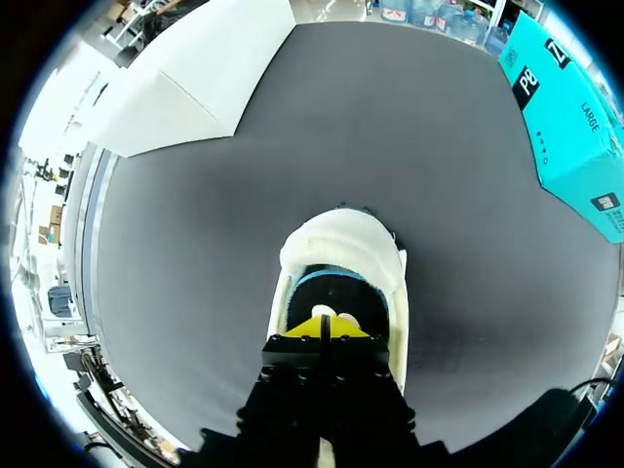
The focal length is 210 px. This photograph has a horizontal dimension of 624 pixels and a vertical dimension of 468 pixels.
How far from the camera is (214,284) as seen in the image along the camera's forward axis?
201mm

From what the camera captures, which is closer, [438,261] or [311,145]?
[438,261]

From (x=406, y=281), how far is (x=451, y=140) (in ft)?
0.514

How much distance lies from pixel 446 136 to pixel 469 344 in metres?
0.220

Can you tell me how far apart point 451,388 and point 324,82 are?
390 millimetres

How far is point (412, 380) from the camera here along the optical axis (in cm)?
15.8

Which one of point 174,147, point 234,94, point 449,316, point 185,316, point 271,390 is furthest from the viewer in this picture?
point 174,147

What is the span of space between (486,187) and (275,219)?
22.2 cm

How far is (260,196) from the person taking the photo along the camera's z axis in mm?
199

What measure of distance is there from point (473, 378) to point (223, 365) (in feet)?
0.959

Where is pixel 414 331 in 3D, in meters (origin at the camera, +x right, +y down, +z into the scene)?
(0.081, 0.084, 0.164)

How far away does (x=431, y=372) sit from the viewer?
155mm

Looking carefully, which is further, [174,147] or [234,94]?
[174,147]

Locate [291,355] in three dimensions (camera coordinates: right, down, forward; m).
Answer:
(-0.014, 0.045, 0.070)

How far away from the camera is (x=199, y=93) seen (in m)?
0.133

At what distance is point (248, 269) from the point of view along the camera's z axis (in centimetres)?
19.5

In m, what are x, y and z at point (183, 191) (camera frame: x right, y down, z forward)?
(-0.192, -0.065, 0.221)

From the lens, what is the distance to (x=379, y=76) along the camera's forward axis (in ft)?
0.627

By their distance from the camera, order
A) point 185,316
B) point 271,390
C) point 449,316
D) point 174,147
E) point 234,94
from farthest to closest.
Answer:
1. point 174,147
2. point 185,316
3. point 234,94
4. point 449,316
5. point 271,390

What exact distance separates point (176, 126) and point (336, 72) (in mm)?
217

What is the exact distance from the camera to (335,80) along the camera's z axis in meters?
0.200

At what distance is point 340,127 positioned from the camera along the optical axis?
7.57 inches

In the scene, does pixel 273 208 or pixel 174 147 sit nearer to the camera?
pixel 273 208
